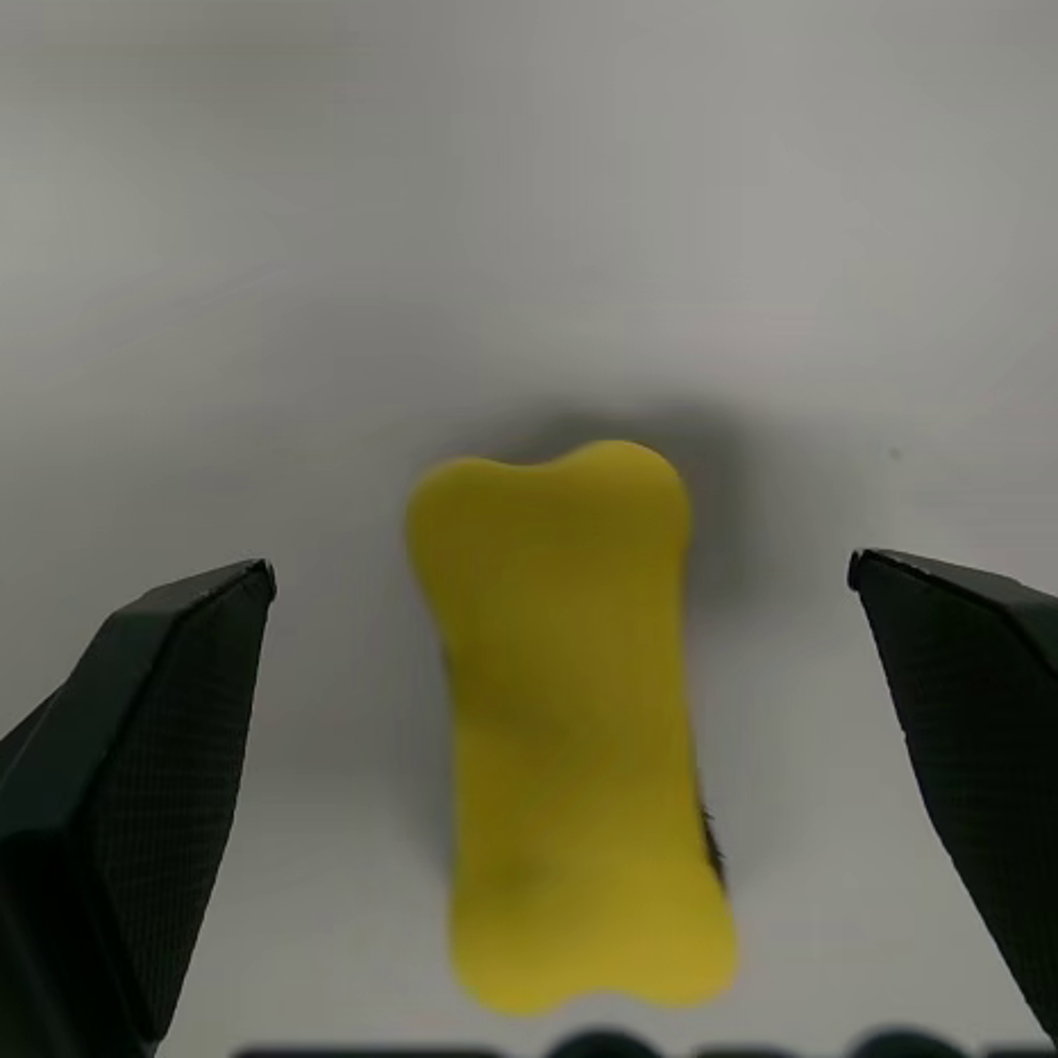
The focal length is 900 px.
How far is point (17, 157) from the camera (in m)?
0.131
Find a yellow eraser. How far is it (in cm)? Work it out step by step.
Pixel: (586, 886)
Edge pixels: (542, 464), (598, 990)
Size in pixels = √((598 - 542)² + (990 - 464)²) = 529 px
True size ≈ 6.8 cm
Distance = focal length × true size / size in pixels = 900 × 6.8 / 529 = 11.6 cm
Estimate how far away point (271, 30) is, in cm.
12.9
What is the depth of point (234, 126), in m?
0.129
